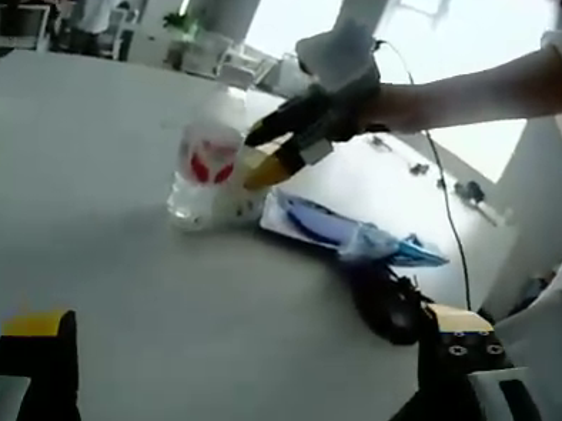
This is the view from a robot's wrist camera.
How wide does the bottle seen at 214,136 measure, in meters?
0.059
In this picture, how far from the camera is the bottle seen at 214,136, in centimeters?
27.4
